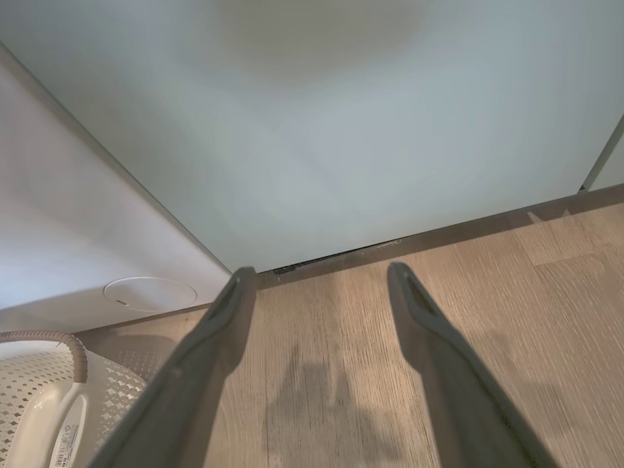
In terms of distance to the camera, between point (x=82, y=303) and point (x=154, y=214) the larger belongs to point (x=82, y=303).
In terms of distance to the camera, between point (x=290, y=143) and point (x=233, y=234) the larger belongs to point (x=233, y=234).
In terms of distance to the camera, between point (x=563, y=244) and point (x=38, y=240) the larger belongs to point (x=563, y=244).
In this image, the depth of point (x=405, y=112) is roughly 23.4 centimeters.
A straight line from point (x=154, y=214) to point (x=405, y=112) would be 23.3 centimeters long.
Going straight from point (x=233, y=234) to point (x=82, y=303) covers 25.1 centimeters.
